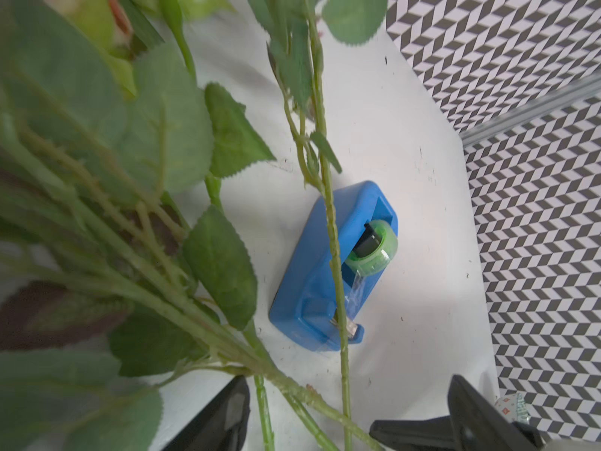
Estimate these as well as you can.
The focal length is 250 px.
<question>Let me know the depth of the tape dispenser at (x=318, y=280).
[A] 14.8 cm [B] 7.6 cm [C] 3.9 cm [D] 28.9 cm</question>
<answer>[A] 14.8 cm</answer>
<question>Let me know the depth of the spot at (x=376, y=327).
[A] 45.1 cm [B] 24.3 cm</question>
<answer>[B] 24.3 cm</answer>
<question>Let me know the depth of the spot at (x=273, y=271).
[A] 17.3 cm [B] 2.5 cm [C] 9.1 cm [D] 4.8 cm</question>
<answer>[A] 17.3 cm</answer>
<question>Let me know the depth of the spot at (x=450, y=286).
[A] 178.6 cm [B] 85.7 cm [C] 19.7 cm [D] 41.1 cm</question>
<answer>[D] 41.1 cm</answer>
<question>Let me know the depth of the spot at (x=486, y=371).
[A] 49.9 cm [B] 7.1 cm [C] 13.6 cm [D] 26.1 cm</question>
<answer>[A] 49.9 cm</answer>
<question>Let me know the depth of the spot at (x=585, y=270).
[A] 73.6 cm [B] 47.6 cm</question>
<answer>[B] 47.6 cm</answer>
